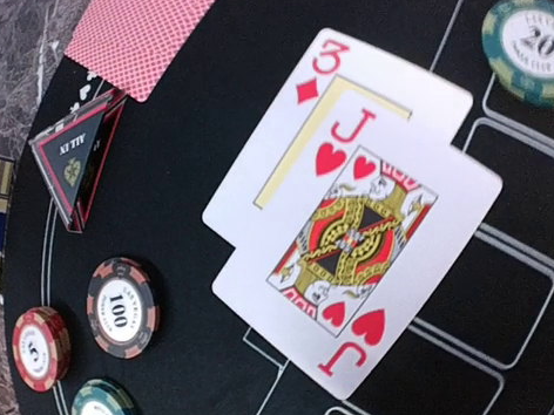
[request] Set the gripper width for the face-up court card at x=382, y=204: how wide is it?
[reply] roughly 0.061 metres
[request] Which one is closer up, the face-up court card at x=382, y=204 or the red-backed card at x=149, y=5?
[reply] the face-up court card
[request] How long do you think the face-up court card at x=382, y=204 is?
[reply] roughly 0.089 metres
